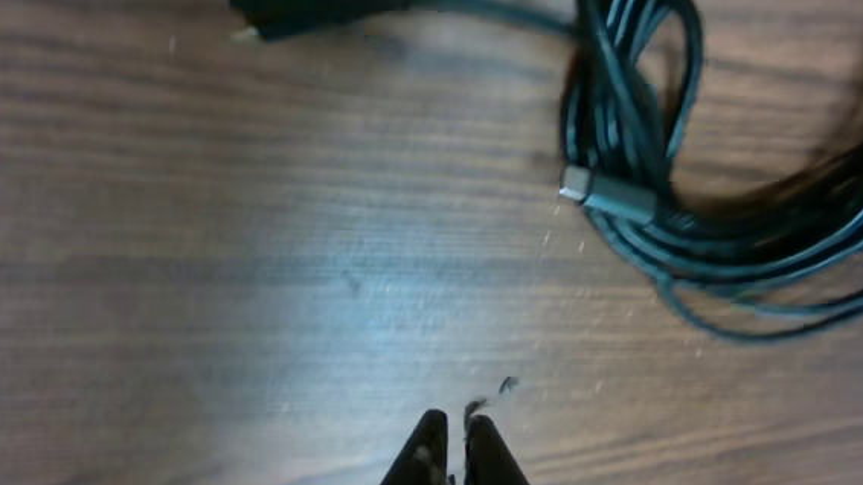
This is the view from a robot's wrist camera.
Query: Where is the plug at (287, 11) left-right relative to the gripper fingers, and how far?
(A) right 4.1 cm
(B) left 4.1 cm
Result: B
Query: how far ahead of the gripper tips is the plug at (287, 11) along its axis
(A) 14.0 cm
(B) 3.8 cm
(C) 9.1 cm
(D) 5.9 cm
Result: D
